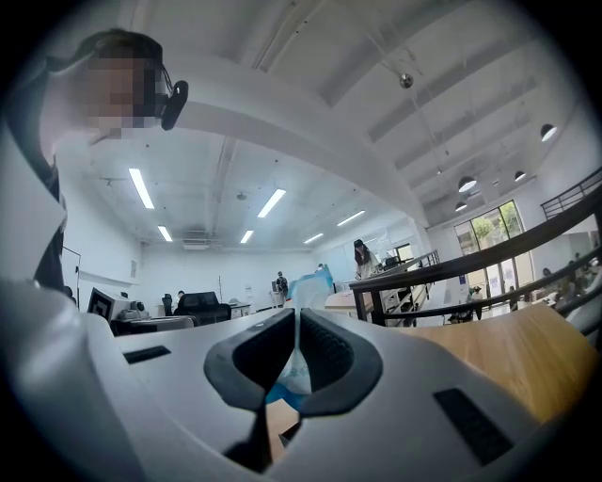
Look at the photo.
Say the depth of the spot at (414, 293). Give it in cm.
Depth: 178.6 centimeters.

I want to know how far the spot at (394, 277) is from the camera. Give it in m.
0.718 meters from the camera.

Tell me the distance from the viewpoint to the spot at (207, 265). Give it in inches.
The camera is 204.9 inches from the spot at (207, 265).

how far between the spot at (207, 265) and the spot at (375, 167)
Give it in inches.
About 251.7 inches, straight-line.

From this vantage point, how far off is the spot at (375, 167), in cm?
I'd say 224.5 centimeters.

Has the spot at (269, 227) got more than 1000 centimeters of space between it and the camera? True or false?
False.

